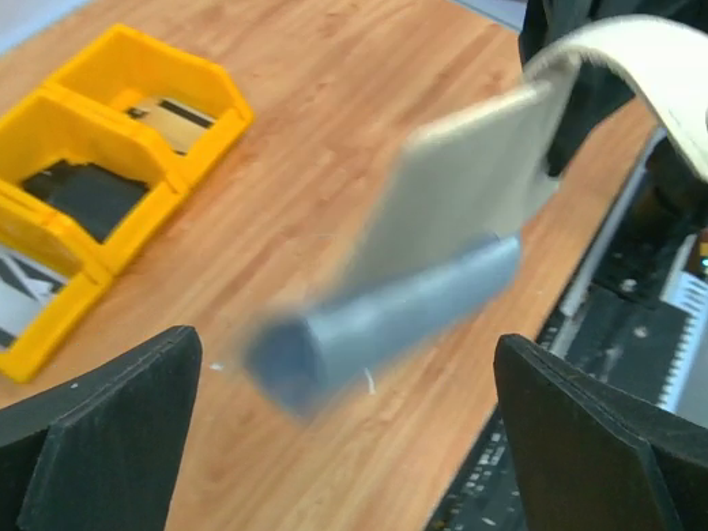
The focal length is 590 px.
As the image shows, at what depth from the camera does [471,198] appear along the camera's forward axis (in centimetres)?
13.9

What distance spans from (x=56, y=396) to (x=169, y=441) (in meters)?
0.040

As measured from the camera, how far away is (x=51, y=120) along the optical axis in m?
0.590

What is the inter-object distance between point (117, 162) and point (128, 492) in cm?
55.2

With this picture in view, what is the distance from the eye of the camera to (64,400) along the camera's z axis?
9.2cm

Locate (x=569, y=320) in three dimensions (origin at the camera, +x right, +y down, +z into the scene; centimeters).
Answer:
(21.5, 5.5, 59.0)

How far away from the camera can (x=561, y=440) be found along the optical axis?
0.323 ft

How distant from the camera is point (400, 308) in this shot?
0.477 feet

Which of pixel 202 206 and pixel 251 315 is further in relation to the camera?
pixel 202 206

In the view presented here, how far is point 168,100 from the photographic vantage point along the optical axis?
675 mm

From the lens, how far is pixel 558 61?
0.447 feet

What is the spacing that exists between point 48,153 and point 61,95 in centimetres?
7.0

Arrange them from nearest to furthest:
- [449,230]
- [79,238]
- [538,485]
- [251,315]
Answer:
1. [538,485]
2. [449,230]
3. [79,238]
4. [251,315]

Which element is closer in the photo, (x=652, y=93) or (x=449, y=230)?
(x=652, y=93)

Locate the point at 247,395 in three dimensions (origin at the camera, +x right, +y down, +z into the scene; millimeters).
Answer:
(-95, 115, 517)

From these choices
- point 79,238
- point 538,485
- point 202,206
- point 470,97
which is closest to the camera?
point 538,485

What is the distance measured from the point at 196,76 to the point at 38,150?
0.596 ft

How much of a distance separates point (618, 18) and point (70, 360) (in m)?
0.507

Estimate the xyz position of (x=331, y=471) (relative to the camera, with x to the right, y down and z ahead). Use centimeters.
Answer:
(-1.9, 17.2, 49.1)

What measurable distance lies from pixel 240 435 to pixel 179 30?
535 mm

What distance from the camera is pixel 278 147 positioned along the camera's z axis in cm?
67.0

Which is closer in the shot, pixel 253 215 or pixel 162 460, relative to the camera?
pixel 162 460

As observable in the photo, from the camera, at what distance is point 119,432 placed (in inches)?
3.95
